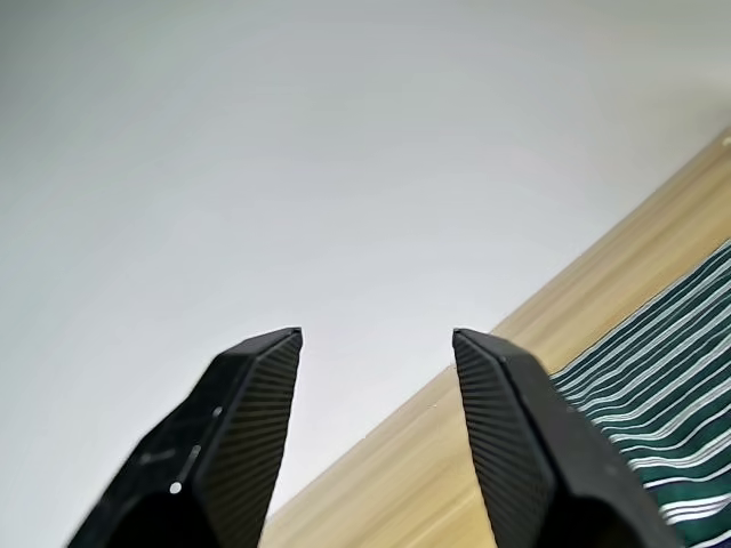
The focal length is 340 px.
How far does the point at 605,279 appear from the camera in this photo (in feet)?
1.672

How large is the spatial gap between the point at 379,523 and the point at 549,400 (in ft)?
1.413

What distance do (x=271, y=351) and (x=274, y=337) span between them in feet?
0.033

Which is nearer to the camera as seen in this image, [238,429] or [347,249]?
[238,429]

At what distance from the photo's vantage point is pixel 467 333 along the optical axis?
0.093 m

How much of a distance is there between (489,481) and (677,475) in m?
0.213

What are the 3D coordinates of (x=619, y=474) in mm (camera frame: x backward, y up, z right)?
(-51, -27, 37)

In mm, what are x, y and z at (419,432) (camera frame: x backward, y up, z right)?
(-525, -208, 76)

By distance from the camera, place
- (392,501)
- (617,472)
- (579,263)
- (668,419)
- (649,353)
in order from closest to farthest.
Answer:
1. (617,472)
2. (668,419)
3. (649,353)
4. (392,501)
5. (579,263)

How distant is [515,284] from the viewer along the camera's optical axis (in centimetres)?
61.8

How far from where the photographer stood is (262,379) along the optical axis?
7.4 cm

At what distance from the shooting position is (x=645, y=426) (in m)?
0.253

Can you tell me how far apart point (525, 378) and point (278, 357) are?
54 millimetres

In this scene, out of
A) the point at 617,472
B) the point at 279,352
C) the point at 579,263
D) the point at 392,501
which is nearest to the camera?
the point at 617,472

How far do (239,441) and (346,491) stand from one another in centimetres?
54.2

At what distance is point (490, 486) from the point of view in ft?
0.241

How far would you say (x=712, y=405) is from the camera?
0.225m

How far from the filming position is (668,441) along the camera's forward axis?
228 millimetres

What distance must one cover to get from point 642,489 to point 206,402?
70 millimetres

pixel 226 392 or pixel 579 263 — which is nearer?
pixel 226 392

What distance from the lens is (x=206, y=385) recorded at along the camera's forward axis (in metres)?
0.065

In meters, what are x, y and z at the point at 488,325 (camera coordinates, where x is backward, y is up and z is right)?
(-0.616, -0.055, 0.212)

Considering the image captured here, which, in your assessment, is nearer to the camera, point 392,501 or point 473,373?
point 473,373
